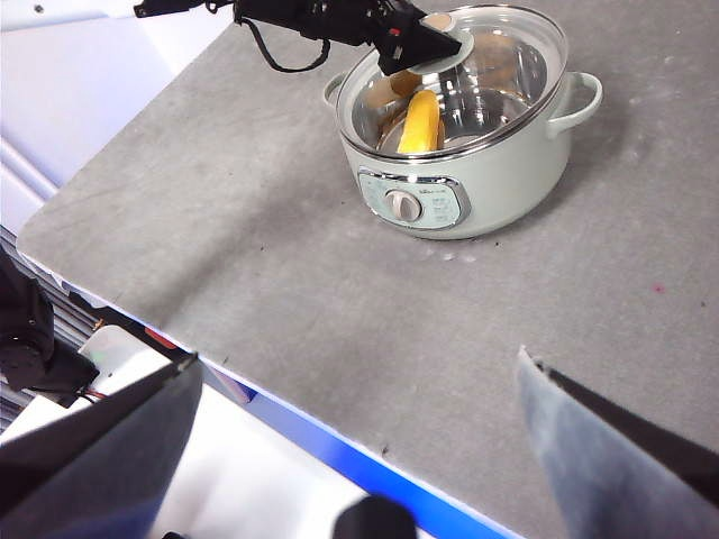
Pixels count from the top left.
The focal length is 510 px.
Prompt: Tell me whether the pot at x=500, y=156 is left or right of the end effector.
A. right B. left
Response: A

Prompt: Project the fingertip-to-pot vector onto the approach axis: how long is it?
A. 36 centimeters B. 60 centimeters
Response: A

